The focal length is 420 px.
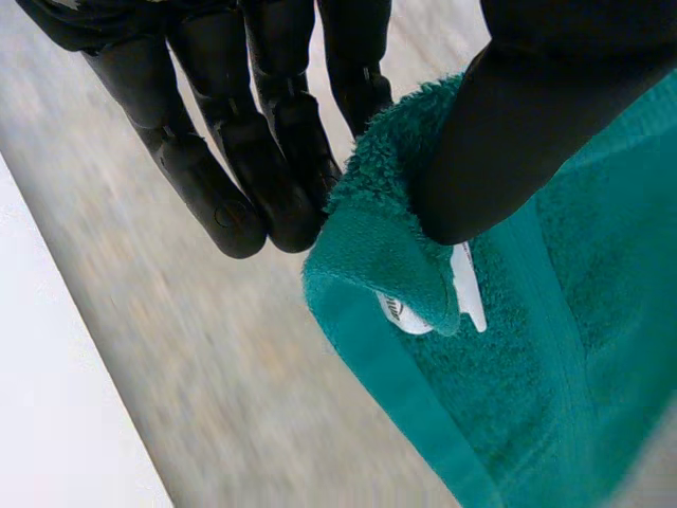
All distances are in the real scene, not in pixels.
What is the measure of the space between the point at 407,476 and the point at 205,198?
457 millimetres

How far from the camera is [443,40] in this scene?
565 mm

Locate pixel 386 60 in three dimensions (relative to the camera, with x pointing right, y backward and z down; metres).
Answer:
(0.065, -0.573, -0.273)

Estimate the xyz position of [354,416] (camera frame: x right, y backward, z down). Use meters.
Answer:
(0.018, -0.490, 0.188)

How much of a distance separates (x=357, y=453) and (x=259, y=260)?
10.42 inches

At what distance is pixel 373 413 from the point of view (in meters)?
0.49

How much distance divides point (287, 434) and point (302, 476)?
5.2cm

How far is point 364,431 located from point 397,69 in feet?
1.55

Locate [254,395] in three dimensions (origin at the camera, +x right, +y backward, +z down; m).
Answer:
(-0.109, -0.531, 0.177)

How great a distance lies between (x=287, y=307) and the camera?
531 millimetres

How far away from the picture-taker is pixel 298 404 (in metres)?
0.51

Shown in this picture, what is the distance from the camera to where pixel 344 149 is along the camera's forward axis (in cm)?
54.9

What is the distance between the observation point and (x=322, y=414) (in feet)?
1.64

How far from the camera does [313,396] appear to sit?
502 mm

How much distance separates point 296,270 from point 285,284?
0.075ft

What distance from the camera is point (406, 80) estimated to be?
22.20 inches

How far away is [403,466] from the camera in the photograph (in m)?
0.47
